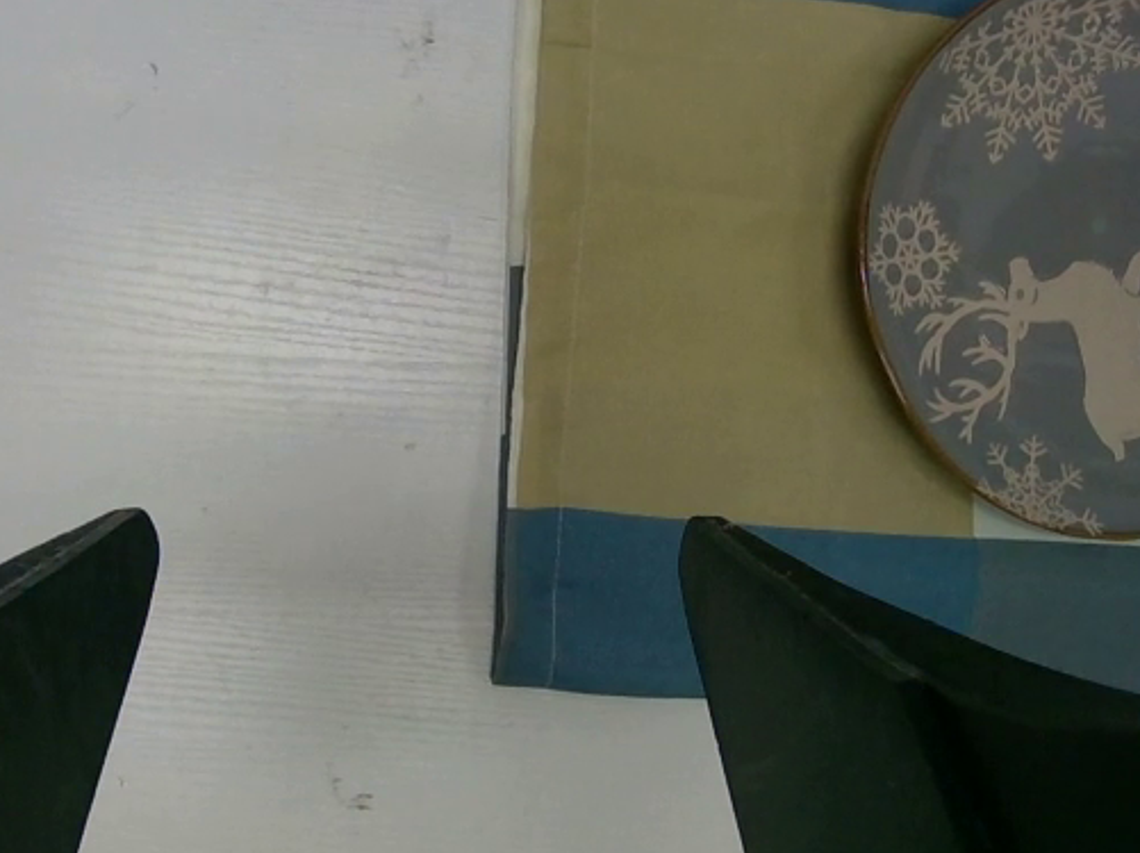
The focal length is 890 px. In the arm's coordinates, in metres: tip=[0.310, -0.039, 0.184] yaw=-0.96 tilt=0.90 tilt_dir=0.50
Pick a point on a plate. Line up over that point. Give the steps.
Plate: pixel (1022, 239)
Going straight down, the gripper lands at: (371, 480)
Error right in the image ≈ 0.243 m
Error up in the image ≈ 0.091 m
Image right, in the arm's axes = (cos(yaw), sin(yaw)) = (cos(-0.96), sin(-0.96)) = (0.574, -0.819)
Image up, in the arm's axes = (-sin(yaw), cos(yaw)) = (0.819, 0.574)
Move = error right × image right + error up × image up = 0.243 × (0.574, -0.819) + 0.091 × (0.819, 0.574) = (0.214, -0.147) m
Goal = tip + move = (0.310, -0.039) + (0.214, -0.147) = (0.524, -0.186) m
Length of the move = √(0.214² + (-0.147)²) = 0.260 m
Lined up to begin with (within 0.02 m)? 0.260 ≥ 0.02, so no
